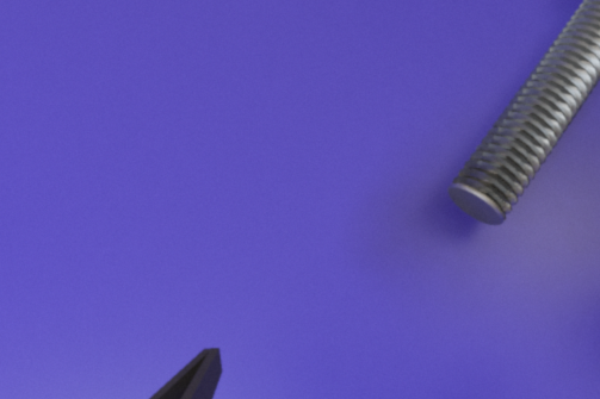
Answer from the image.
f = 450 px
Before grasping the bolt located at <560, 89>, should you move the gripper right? yes
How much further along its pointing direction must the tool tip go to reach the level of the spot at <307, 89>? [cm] 8.9 cm
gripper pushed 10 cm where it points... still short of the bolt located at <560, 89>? no
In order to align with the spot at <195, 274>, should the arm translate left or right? left
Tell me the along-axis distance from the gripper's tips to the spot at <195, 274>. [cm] 5.2 cm
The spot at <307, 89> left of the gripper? yes
